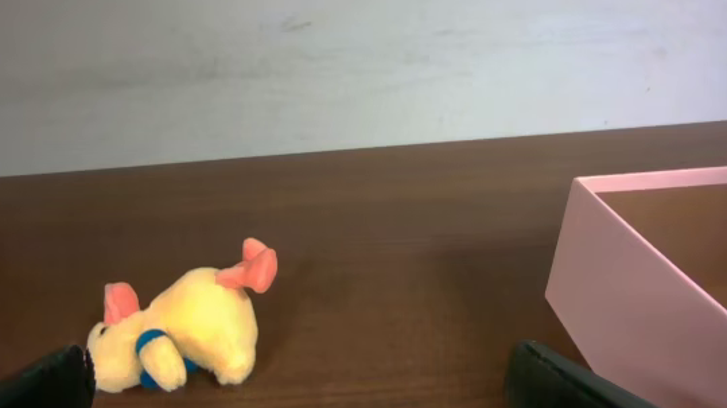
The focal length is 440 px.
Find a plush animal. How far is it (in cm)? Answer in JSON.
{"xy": [194, 331], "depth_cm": 28.3}
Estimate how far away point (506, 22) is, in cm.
52.9
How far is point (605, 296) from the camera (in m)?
0.27
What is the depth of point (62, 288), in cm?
40.6
